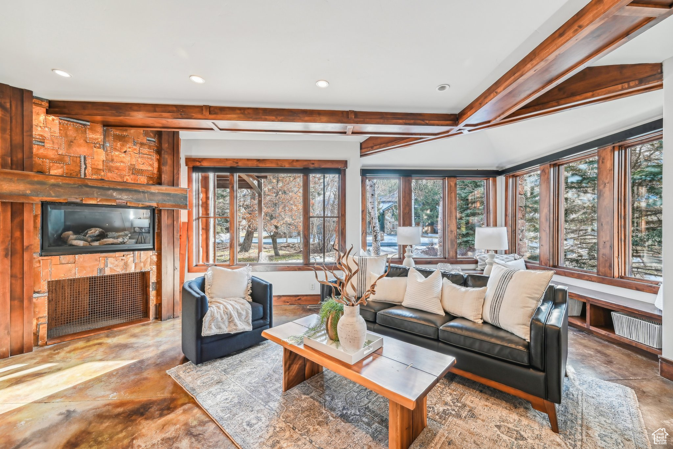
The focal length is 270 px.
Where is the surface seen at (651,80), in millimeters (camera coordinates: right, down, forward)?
(2677, -1222, 2336)

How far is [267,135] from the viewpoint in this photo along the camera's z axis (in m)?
4.19

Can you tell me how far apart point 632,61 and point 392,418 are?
3.39m

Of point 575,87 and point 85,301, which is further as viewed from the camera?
point 85,301

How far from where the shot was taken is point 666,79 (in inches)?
90.3

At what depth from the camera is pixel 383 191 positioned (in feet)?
17.2

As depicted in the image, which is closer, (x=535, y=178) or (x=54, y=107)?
(x=54, y=107)

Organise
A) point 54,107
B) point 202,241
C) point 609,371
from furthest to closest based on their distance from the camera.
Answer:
point 202,241
point 54,107
point 609,371

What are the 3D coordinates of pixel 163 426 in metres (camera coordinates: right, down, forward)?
(-1.16, 1.35, 1.84)

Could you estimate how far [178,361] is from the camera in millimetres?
2686

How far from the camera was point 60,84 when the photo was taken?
2.64m

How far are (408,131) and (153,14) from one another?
2.81m

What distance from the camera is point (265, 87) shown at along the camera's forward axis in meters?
2.67

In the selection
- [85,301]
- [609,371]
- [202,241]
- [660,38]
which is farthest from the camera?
[202,241]

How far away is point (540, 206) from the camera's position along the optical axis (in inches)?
175

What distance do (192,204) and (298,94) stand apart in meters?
2.78

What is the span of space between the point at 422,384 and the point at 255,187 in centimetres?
390

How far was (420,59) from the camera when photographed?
7.35 feet

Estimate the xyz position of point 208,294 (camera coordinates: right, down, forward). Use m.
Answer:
(-1.43, 0.78, 3.05)

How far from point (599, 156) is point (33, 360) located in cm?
679

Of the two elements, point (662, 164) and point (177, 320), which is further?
point (177, 320)

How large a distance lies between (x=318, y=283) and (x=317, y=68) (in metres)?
3.27

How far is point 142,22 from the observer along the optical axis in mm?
1812
